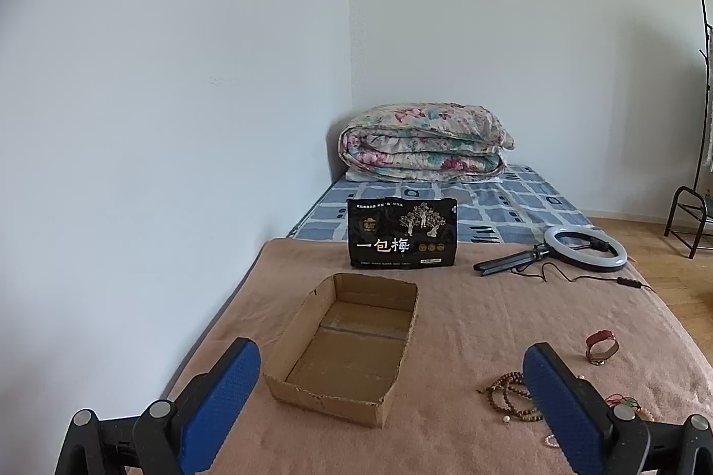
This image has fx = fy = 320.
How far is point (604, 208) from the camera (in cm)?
174.7
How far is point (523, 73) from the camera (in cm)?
144.6
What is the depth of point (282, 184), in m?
0.860
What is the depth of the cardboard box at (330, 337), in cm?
48.1
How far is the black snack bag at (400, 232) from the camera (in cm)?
68.4
